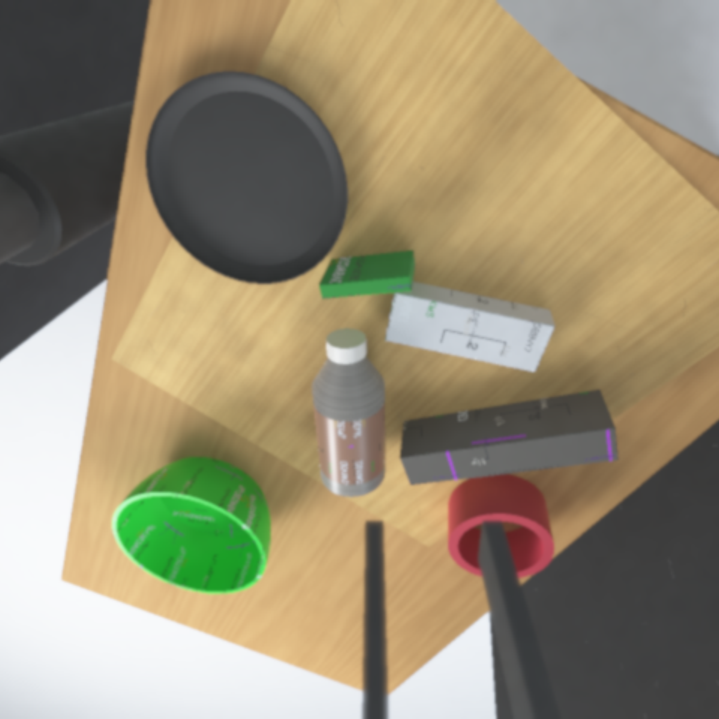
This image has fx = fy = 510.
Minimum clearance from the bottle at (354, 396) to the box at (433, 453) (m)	0.014 meters
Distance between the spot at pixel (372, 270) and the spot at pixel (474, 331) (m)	0.088 meters
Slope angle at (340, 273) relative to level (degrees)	90 deg
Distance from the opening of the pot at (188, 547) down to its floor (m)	0.058 meters
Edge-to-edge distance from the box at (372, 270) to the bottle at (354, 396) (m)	0.040 meters
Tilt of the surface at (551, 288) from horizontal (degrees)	0 deg
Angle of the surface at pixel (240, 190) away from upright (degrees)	90 deg
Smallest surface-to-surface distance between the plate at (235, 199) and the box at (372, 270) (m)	0.005 meters
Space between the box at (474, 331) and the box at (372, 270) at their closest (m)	0.010 meters
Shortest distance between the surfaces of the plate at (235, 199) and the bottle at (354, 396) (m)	0.048 meters
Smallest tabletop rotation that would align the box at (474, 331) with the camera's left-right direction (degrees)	9 deg
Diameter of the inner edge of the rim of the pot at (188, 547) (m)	0.148 meters
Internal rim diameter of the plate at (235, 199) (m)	0.140 meters
